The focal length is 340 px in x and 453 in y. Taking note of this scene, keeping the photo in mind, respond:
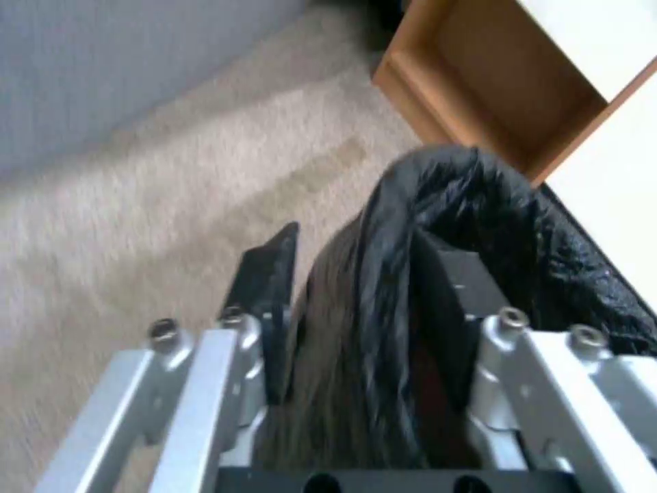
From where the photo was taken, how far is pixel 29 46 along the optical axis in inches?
10.33

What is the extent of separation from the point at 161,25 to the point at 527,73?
2.822ft

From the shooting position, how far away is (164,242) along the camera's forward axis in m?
0.379

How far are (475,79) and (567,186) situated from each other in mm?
340

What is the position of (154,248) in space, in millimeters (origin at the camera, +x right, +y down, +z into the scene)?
(-196, 0, 369)

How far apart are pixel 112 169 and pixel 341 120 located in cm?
41.2

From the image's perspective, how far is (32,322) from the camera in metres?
0.288

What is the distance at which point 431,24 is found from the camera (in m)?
0.892

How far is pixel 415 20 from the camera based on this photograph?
773mm

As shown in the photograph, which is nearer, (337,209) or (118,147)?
(118,147)

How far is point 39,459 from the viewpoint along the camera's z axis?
0.828ft

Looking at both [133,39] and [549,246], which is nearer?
[549,246]

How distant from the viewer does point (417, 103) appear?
2.520 ft

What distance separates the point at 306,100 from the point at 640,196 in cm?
86.9

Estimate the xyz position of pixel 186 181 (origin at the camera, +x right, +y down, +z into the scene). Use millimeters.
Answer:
(-186, -65, 430)

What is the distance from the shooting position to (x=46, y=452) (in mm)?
256

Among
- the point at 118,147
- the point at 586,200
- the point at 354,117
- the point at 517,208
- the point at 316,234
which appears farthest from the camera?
the point at 586,200
